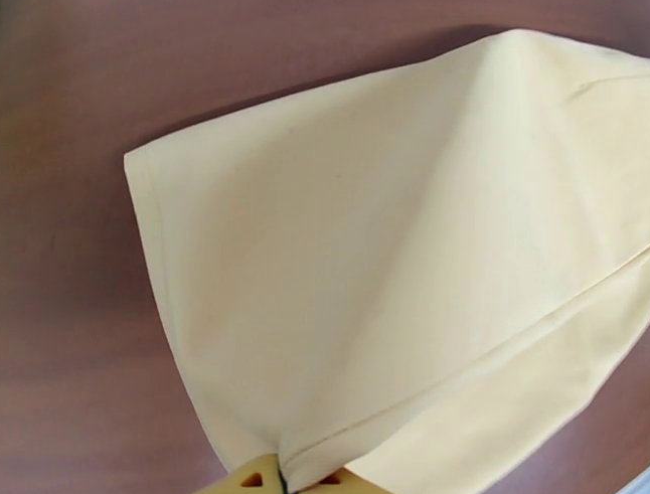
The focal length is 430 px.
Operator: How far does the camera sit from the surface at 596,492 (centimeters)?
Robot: 23.6 cm, roughly.
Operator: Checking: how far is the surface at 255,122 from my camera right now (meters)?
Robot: I'd say 0.223 m.
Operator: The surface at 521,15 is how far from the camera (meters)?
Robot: Close to 0.260 m.
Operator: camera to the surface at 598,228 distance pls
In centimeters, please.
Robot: Looks like 22.6 cm.
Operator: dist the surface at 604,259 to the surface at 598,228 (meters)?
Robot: I get 0.020 m.
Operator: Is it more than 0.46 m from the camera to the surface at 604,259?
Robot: no
